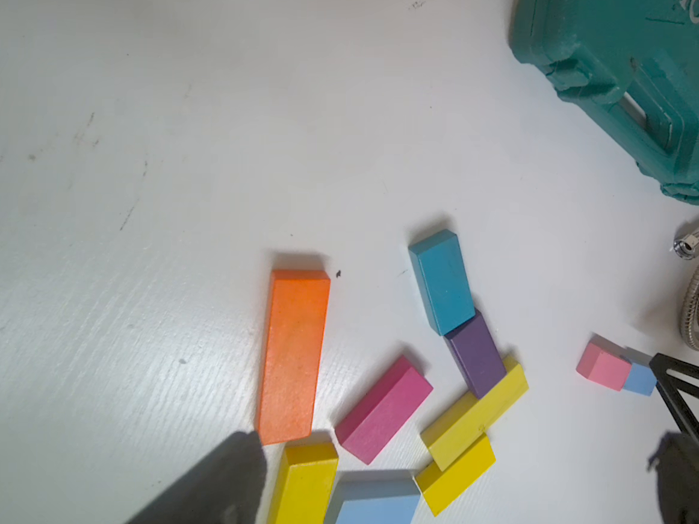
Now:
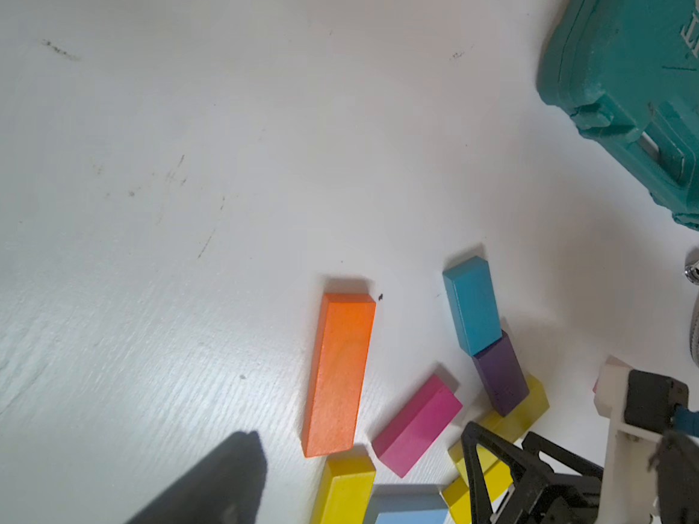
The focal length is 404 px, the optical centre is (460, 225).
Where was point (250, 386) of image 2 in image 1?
[192, 372]
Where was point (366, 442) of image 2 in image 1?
[328, 428]
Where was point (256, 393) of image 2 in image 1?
[199, 378]
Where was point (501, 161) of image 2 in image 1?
[471, 126]
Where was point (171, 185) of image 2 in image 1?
[80, 147]
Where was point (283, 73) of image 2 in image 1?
[210, 20]
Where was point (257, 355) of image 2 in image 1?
[198, 338]
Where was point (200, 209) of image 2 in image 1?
[118, 176]
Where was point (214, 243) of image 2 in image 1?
[138, 214]
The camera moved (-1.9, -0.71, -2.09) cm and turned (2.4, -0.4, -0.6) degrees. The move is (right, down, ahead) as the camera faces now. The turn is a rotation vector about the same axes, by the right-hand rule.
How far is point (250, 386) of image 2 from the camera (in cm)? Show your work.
Match in image 1: (192, 372)
Lens distortion: small, but non-square pixels can throw off triangulation
Depth ~ 22.3 cm
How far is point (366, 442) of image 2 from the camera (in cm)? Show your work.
Match in image 1: (328, 428)
Lens distortion: small, but non-square pixels can throw off triangulation
Depth ~ 26.8 cm
